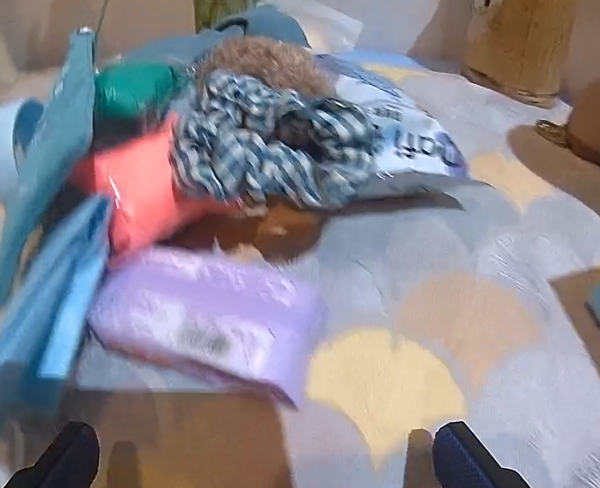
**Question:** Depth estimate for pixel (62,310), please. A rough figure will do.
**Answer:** 11 cm

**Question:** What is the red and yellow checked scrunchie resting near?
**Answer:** The checked scrunchie is blue and white rather than red and yellow, and it rests near a pinkish-red item.

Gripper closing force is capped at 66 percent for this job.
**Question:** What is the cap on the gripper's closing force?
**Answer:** The gripper's closing force is capped at 66 percent.

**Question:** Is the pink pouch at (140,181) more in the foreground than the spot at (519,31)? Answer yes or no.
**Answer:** yes

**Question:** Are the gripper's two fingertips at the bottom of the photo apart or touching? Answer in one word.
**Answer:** Apart

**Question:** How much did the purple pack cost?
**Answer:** The photo doesn't show what the purple pack cost, so I can't tell.

